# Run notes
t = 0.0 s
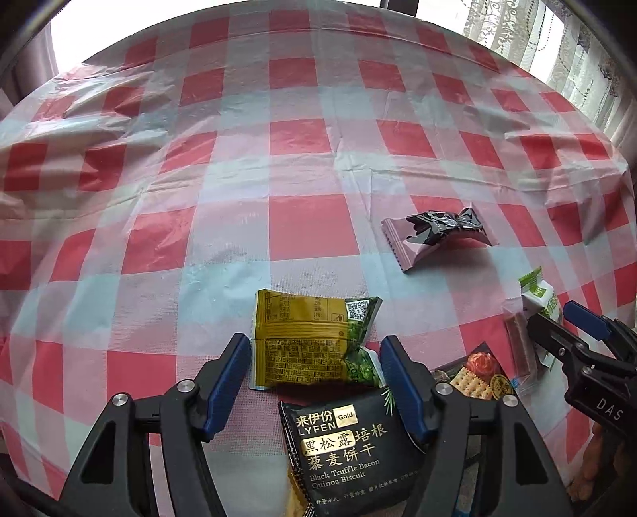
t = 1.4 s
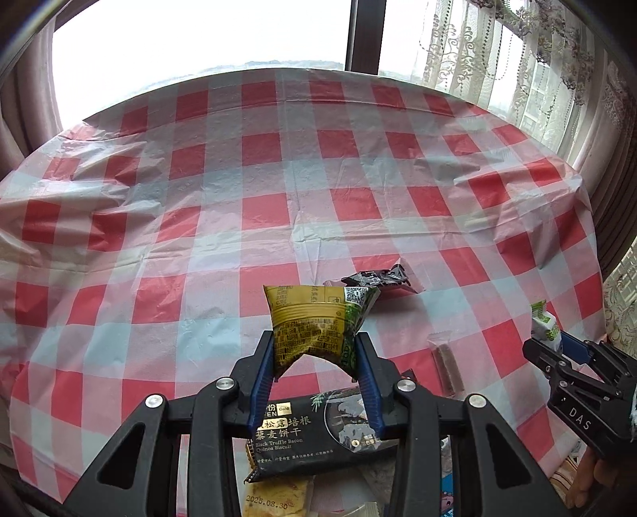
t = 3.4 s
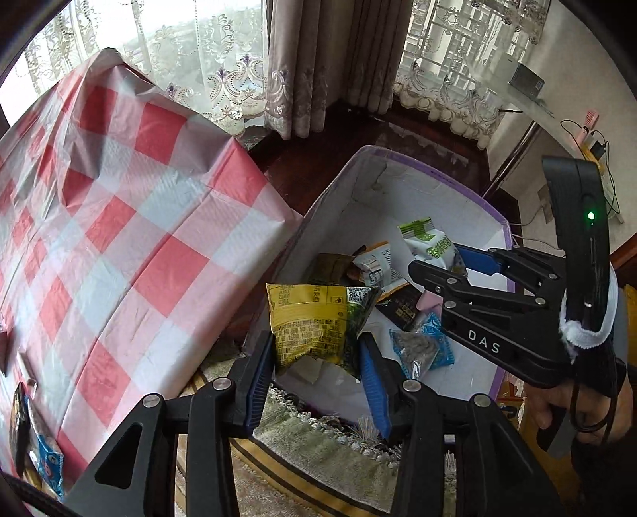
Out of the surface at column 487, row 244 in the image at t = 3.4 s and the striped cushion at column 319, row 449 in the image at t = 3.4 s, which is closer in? striped cushion at column 319, row 449 in the image at t = 3.4 s
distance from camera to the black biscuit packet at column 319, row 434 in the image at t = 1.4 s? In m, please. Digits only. 0.126
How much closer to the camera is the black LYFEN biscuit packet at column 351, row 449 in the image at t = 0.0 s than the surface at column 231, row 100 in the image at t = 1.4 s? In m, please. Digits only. 0.222
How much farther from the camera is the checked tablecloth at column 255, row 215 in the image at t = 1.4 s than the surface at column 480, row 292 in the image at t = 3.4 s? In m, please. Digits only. 0.156
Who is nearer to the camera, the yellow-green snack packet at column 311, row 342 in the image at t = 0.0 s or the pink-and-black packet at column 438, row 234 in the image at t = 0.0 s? yellow-green snack packet
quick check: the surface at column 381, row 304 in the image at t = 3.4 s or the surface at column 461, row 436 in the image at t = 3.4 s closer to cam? surface at column 461, row 436 in the image at t = 3.4 s
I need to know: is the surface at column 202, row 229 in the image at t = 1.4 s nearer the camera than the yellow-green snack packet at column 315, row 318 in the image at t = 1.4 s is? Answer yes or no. no
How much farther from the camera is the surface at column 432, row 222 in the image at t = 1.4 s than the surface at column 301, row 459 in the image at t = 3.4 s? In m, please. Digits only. 0.191
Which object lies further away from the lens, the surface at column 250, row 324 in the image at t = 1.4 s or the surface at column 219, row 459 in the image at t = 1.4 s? surface at column 250, row 324 in the image at t = 1.4 s
